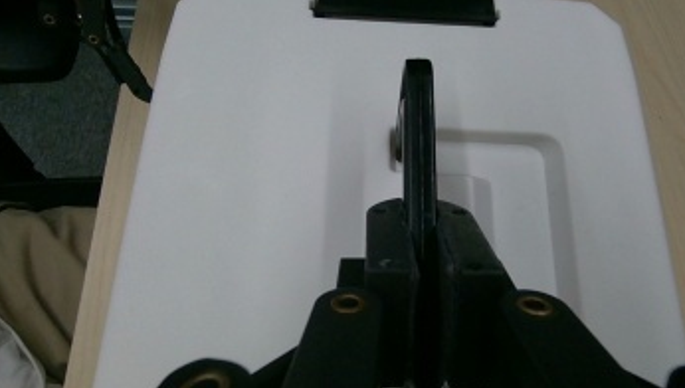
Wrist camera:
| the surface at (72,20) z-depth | 27 centimetres |
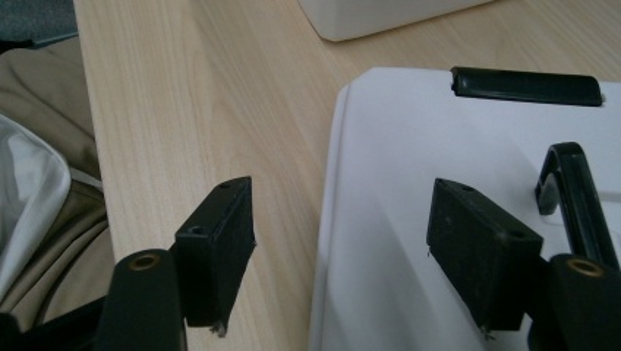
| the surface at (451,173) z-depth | 14 centimetres |
